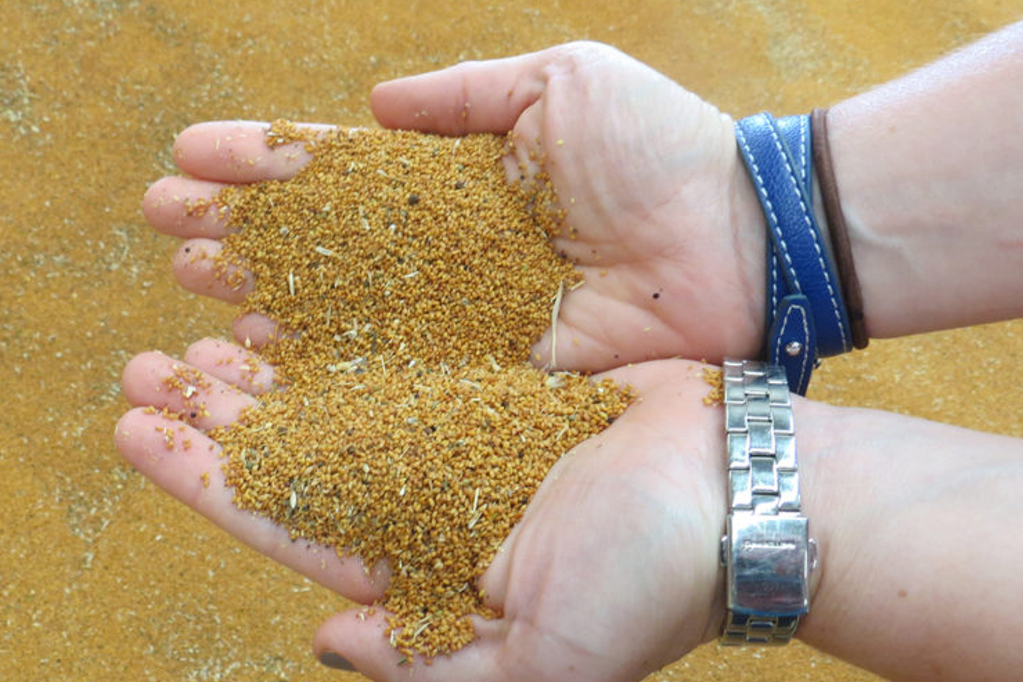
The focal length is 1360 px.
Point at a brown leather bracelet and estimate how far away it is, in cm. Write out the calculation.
Pixel: (836, 228)
Edge pixels: (814, 109), (863, 347)
Span in the image = sqrt((863 - 814)**2 + (347 - 109)**2) = 243 px
Actual span ~ 6.6 cm
Depth = focal length * actual span / span in the image = 1360 * 6.6 / 243 = 36.9 cm
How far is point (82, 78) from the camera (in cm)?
48.8
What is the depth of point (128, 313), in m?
0.46
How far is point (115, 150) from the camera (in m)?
0.48
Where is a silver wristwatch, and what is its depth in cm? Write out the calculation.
Pixel: (763, 511)
Edge pixels: (757, 363), (768, 641)
Span in the image = sqrt((768 - 757)**2 + (641 - 363)**2) = 278 px
Actual span ~ 6.5 cm
Depth = focal length * actual span / span in the image = 1360 * 6.5 / 278 = 31.8 cm
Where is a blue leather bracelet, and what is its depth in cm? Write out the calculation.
Pixel: (795, 249)
Edge pixels: (766, 112), (806, 390)
Span in the image = sqrt((806 - 766)**2 + (390 - 112)**2) = 281 px
Actual span ~ 7.6 cm
Depth = focal length * actual span / span in the image = 1360 * 7.6 / 281 = 36.8 cm
